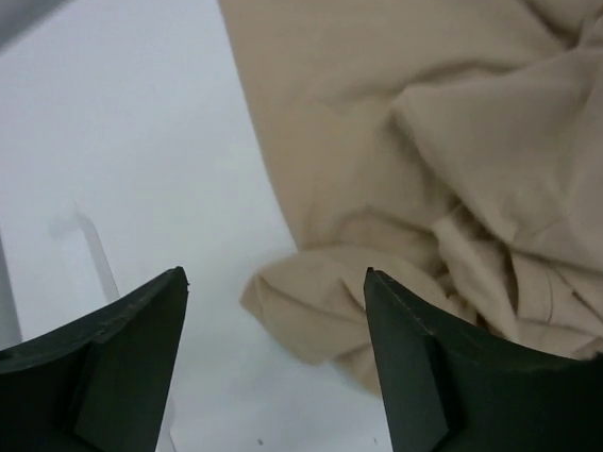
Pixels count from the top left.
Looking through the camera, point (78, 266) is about 14.6 inches away.
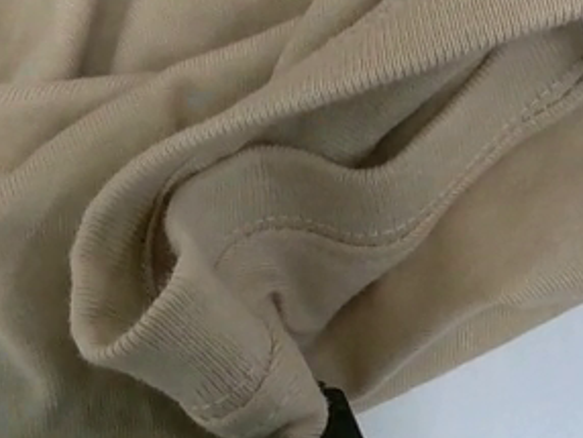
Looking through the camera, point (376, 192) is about 5.2 inches away.
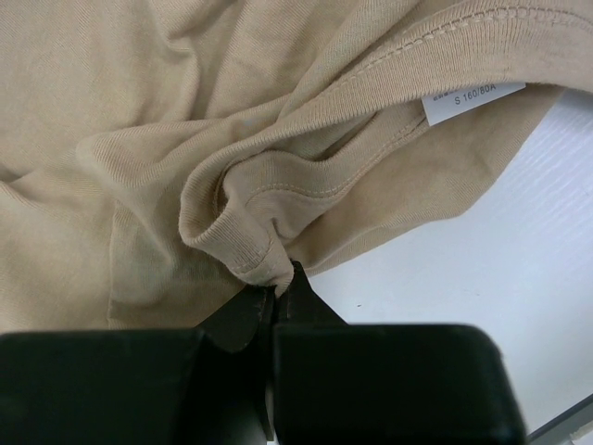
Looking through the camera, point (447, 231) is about 6.4 inches away.
